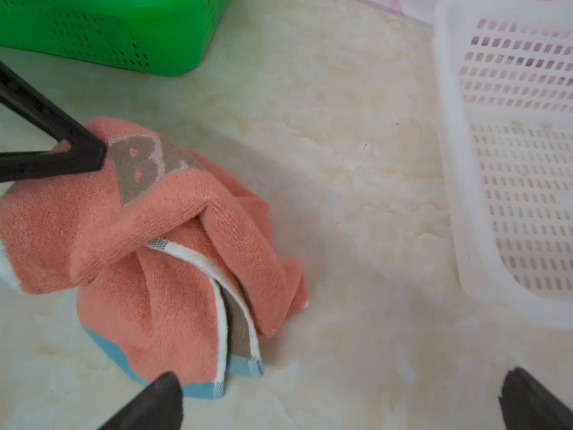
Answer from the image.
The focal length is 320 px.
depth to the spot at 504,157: 29.9cm
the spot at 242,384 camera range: 23.8cm
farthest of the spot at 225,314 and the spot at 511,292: The spot at 225,314
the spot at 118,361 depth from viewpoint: 24.6cm
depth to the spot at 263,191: 30.2cm
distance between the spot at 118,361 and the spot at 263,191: 15.6cm
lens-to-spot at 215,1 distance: 34.8cm
